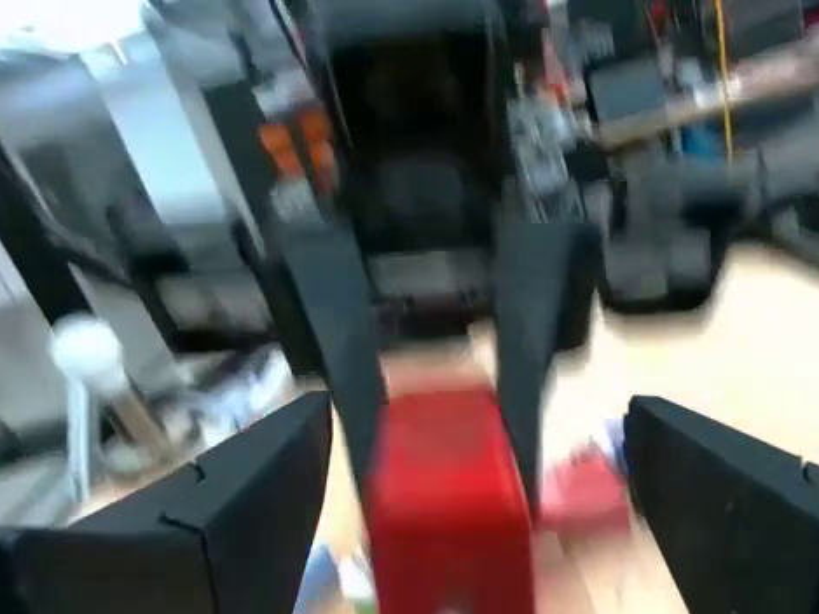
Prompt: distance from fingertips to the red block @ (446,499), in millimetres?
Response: 22

